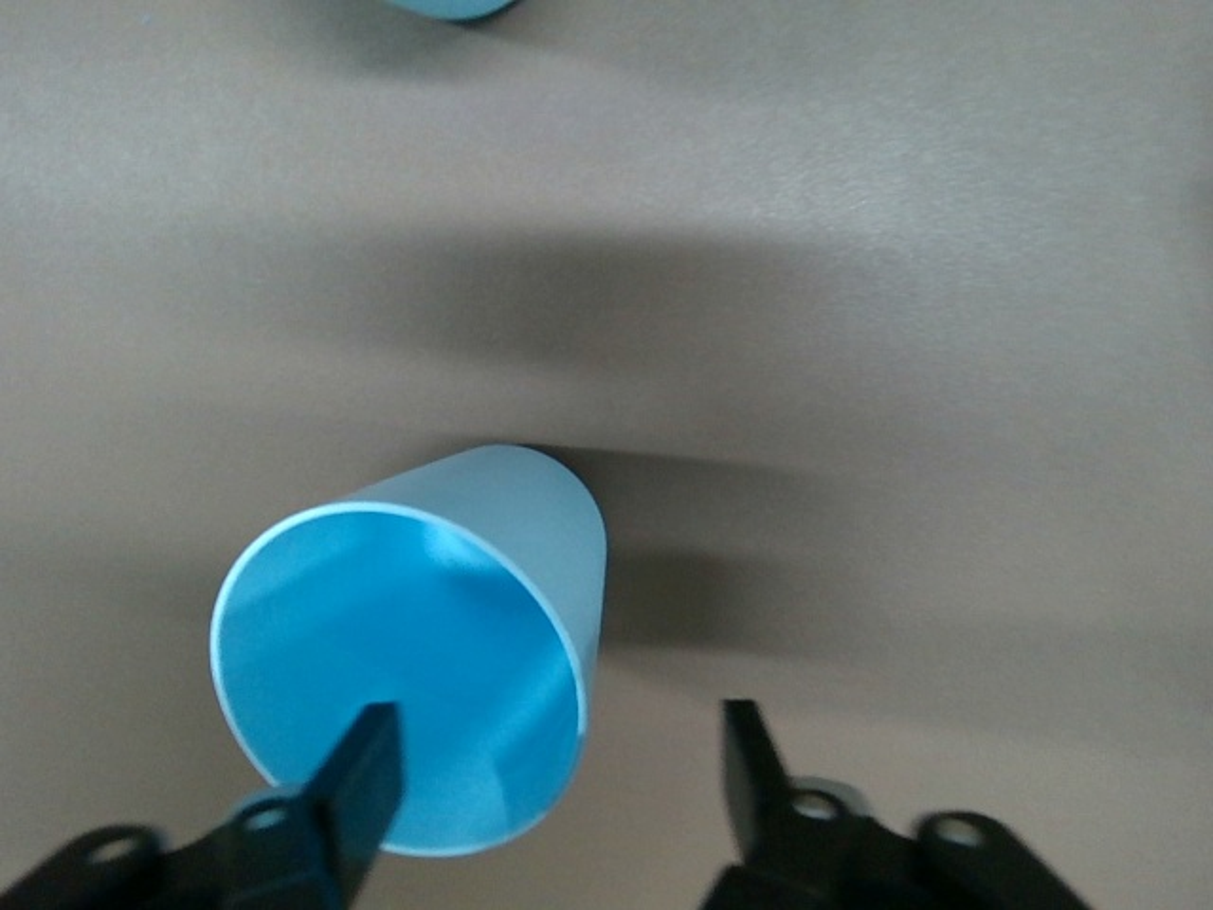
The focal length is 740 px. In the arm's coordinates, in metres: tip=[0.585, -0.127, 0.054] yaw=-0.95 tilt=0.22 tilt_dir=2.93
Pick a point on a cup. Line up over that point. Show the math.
Cup: pixel (410, 643)
Spot straight below the gripper: (562, 725)
Error right in the picture: about -0.050 m
Error up in the picture: about -0.001 m
Picture right, in the arm's axes = (cos(yaw), sin(yaw)) = (cos(-0.95), sin(-0.95)) = (0.582, -0.813)
Picture up, in the arm's axes = (-sin(yaw), cos(yaw)) = (0.813, 0.582)
Move = error right * picture right + error up * picture up = -0.050 * (0.582, -0.813) + (-0.001) * (0.813, 0.582) = (-0.030, 0.040) m
Goal = tip + move = (0.585, -0.127) + (-0.030, 0.040) = (0.555, -0.087) m
Distance to move = sqrt((-0.030)^2 + 0.040^2) = 0.050 m
Lined up before moving (within 0.02 m)? 0.050 >= 0.02, so no
